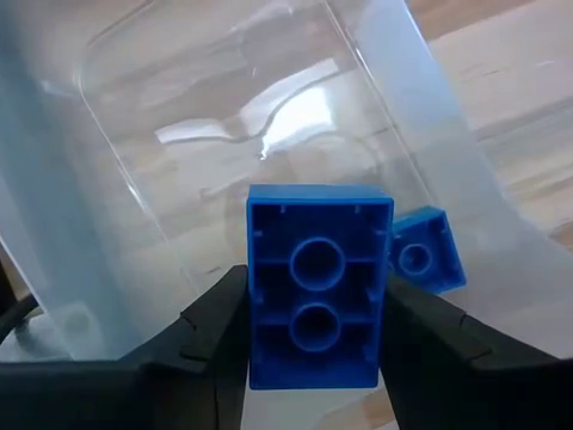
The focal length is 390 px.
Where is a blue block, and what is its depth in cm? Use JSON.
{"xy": [318, 225], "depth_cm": 8.8}
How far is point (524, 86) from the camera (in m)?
0.172
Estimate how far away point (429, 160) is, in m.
0.179
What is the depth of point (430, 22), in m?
0.172
